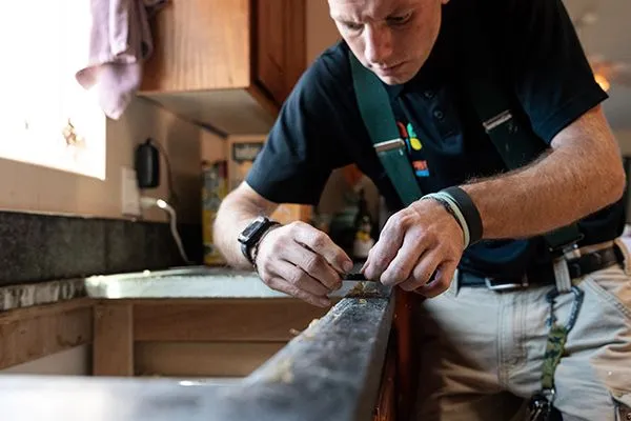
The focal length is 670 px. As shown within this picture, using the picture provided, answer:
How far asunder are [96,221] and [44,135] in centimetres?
17

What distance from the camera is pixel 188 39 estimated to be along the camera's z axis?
1.37 m

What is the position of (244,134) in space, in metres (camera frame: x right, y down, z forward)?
(-0.22, -0.23, 2.04)

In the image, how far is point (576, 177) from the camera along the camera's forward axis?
814 mm

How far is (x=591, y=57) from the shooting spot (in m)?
3.57

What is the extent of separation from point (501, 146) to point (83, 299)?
72 centimetres

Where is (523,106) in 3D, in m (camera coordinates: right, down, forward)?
(0.30, -0.15, 0.98)

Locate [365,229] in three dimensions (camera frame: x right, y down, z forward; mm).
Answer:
(154, 60, 2061)

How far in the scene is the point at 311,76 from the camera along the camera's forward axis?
3.77ft

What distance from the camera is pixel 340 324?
52 centimetres

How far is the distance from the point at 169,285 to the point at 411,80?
21.0 inches

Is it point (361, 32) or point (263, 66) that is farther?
point (263, 66)

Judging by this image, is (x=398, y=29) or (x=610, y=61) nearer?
(x=398, y=29)

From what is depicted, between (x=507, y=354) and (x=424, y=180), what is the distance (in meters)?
0.30

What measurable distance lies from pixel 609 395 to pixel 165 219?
1.03 m

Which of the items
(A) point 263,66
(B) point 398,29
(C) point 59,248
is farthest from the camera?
(A) point 263,66

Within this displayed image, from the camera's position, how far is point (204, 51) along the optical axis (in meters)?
1.36

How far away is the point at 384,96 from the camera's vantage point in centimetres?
105

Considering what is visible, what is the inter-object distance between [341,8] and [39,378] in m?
0.68

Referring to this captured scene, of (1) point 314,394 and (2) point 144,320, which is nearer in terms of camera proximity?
(1) point 314,394

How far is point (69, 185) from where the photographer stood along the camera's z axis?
115 cm

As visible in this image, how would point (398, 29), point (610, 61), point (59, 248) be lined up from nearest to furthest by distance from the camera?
1. point (398, 29)
2. point (59, 248)
3. point (610, 61)

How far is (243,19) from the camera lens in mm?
1360
